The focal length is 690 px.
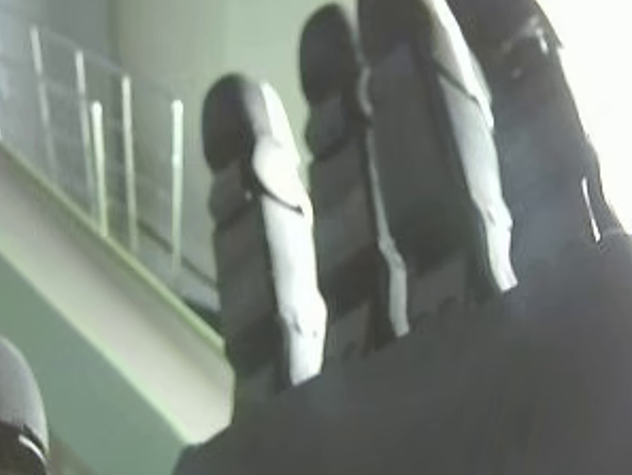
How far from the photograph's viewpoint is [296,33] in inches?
17.13

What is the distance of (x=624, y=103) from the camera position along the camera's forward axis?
0.391 meters

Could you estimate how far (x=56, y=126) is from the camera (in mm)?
457

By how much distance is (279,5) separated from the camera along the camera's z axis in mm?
429

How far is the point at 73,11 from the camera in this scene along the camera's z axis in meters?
0.437

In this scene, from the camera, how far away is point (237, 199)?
0.421 feet

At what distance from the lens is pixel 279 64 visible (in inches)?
17.84

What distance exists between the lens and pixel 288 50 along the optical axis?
0.445m

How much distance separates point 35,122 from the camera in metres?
0.439
